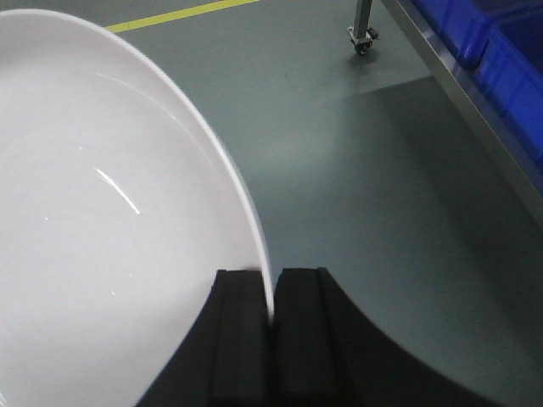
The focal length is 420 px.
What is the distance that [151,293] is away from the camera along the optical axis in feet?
0.55

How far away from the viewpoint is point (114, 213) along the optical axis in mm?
174

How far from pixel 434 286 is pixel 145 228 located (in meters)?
1.16

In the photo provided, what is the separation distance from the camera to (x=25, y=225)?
0.18m

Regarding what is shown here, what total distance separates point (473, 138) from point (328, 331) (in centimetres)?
153.2

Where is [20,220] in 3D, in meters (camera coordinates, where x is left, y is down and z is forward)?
(0.106, 0.012, 0.181)

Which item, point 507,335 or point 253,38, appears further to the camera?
point 253,38

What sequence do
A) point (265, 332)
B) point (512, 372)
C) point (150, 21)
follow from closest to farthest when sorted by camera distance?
point (265, 332) < point (512, 372) < point (150, 21)

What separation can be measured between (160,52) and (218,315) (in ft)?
6.00

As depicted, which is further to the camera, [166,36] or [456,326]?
[166,36]

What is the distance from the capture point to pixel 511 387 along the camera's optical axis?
3.411 ft

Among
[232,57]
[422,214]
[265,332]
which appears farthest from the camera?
[232,57]

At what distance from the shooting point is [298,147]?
1.46 meters

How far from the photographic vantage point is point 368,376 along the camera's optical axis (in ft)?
0.22

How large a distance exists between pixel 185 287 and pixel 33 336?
67 mm

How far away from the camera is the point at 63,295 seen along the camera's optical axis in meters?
0.18

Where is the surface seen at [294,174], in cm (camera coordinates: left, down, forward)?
(-8.1, -5.5, 139.9)

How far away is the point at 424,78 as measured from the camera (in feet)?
5.34

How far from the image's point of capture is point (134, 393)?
5.86 inches

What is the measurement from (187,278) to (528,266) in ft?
4.24

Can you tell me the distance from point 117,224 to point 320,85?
60.14 inches

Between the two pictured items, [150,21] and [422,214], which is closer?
[422,214]

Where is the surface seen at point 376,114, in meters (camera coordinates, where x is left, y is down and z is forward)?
(-0.383, -0.278, 1.528)
